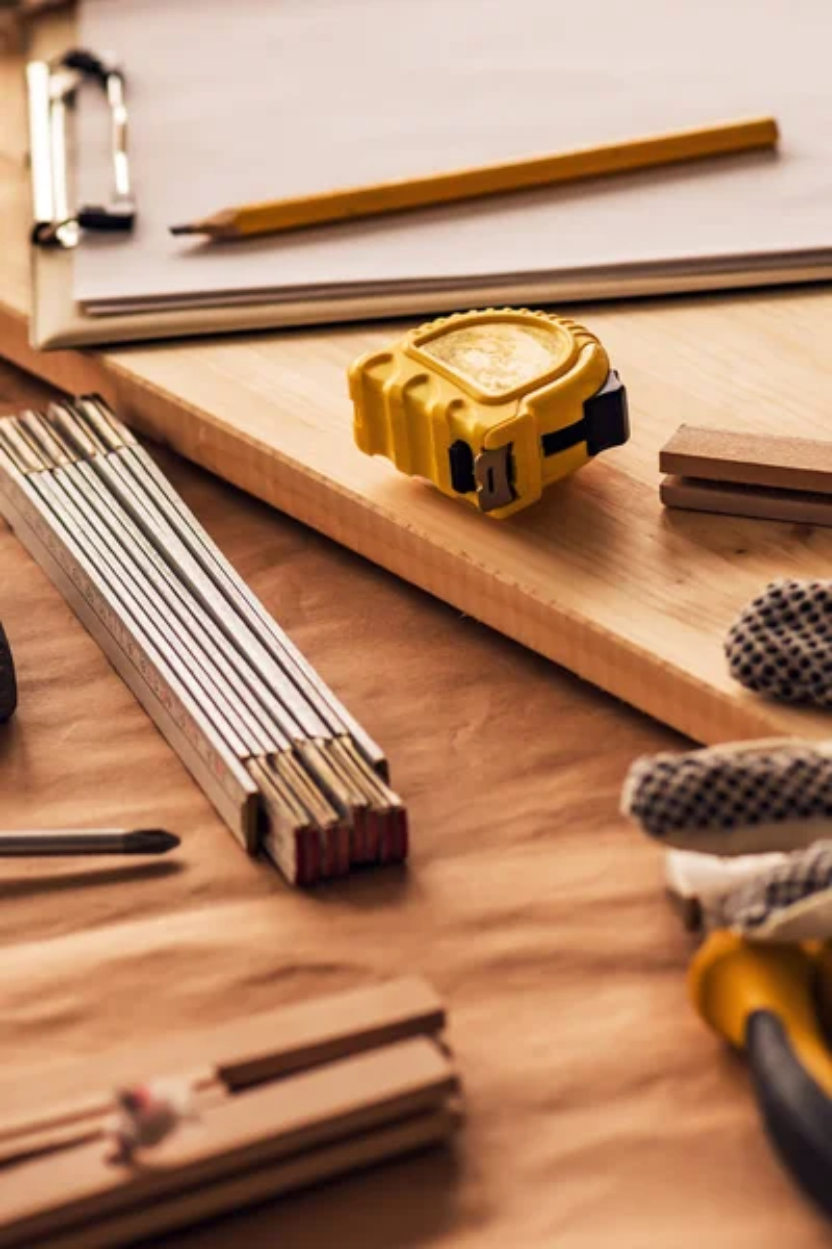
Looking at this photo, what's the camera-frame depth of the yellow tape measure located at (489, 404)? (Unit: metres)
around 0.632 m
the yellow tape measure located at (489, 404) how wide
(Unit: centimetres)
around 6.6 cm
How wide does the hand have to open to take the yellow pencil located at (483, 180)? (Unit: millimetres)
around 7 mm
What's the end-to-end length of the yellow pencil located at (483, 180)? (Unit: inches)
around 7.1 in
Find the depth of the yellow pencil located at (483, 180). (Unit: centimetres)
around 77.3 cm
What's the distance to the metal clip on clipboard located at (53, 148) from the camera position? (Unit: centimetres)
around 82.2 cm
